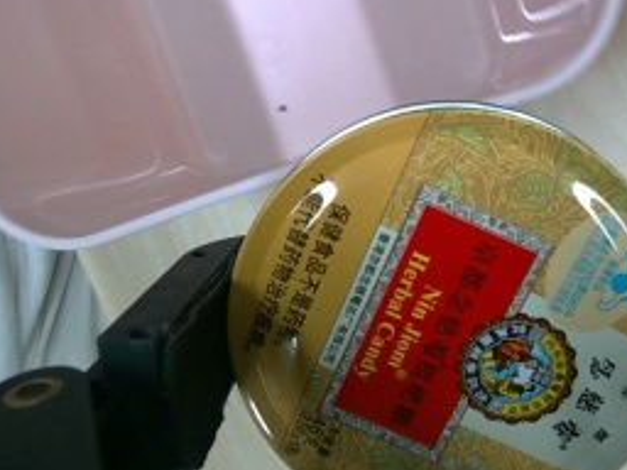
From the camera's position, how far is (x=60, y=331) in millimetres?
369

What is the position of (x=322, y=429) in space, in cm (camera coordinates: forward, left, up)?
(7.6, -0.1, -2.7)

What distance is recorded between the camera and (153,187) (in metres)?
0.261

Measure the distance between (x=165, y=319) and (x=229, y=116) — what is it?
0.195 m

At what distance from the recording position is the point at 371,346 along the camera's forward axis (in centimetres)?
7.1

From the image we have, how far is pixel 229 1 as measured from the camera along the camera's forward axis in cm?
24.2

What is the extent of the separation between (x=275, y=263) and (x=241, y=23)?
198 mm

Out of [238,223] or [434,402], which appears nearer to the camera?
[434,402]

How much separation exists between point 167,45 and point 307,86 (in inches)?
2.58

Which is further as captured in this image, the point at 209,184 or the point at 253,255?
the point at 209,184

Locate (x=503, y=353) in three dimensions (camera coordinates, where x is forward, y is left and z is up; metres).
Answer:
(0.068, -0.025, -0.016)

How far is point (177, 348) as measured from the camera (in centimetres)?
6.7

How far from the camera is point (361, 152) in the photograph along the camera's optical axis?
6.7 centimetres

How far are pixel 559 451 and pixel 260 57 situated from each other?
0.214 meters

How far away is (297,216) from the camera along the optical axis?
7.1cm

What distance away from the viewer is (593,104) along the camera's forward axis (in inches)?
8.78

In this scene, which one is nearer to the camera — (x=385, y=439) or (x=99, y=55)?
(x=385, y=439)

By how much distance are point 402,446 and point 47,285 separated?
33.3 centimetres

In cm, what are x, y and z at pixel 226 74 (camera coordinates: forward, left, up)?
(24.9, 3.8, 7.3)

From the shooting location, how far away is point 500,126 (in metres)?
0.063

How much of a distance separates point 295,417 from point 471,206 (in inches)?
1.52
